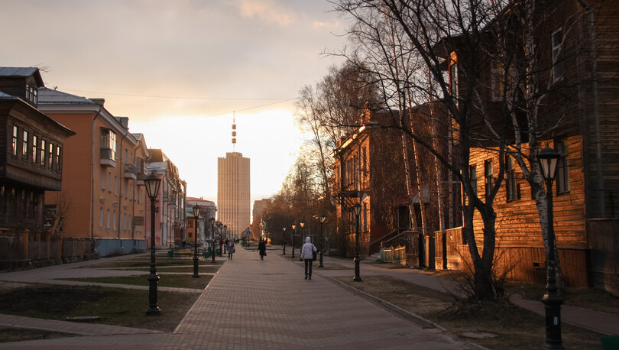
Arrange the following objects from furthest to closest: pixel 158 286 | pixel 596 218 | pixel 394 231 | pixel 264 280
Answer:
pixel 394 231
pixel 264 280
pixel 158 286
pixel 596 218

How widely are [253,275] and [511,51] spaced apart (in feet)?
56.7

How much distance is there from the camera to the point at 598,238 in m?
15.0

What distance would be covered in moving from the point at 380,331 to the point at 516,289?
7620mm

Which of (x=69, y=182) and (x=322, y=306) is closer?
(x=322, y=306)

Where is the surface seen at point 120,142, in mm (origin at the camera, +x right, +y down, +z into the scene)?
(-17436, -2994, 52688)

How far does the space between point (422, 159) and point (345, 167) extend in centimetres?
2229

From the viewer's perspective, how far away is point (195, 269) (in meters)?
25.0

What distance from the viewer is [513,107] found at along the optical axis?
13031mm

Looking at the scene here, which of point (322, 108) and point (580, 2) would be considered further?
point (322, 108)

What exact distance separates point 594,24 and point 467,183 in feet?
20.8

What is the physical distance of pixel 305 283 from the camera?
2258 centimetres

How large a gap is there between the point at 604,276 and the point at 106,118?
3983 centimetres

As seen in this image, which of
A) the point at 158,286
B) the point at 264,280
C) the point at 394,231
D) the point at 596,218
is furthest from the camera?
the point at 394,231

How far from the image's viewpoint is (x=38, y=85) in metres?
33.9

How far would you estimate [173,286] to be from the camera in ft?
66.5

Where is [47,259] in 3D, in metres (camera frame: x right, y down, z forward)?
(-15.18, 4.90, 33.16)

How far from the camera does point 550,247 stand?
9172mm

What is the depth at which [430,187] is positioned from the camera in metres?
29.2

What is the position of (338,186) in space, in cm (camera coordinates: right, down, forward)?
(253, 104, 5038)

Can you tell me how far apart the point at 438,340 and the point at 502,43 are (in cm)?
736

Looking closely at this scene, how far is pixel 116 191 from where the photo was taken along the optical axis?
170 ft

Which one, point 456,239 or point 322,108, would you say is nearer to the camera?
point 456,239
